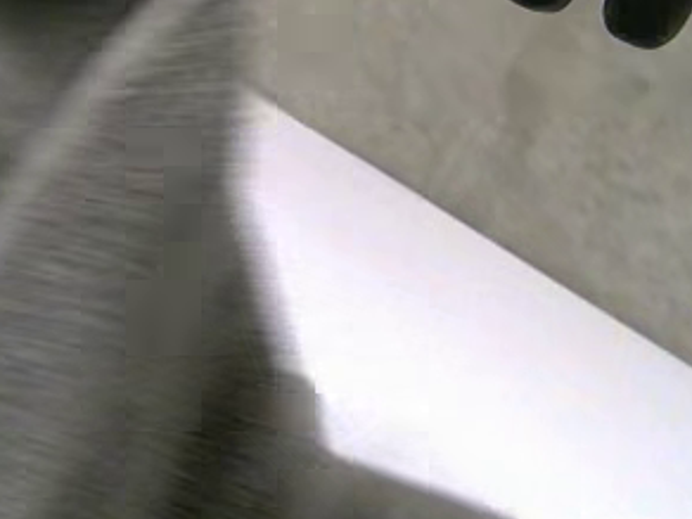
In the actual world, the spot at [266, 36] is how far from the spot at [650, 226]?

13.7 inches

depth from camera for the spot at [650, 226]

26.6 inches

Distance between the spot at [624, 385] and the spot at [399, 306] please

6.3 inches

Camera-to-spot at [399, 306] range?

22.2 inches

Does the spot at [399, 297] lie beyond 10 inches of the camera? (yes/no)

yes

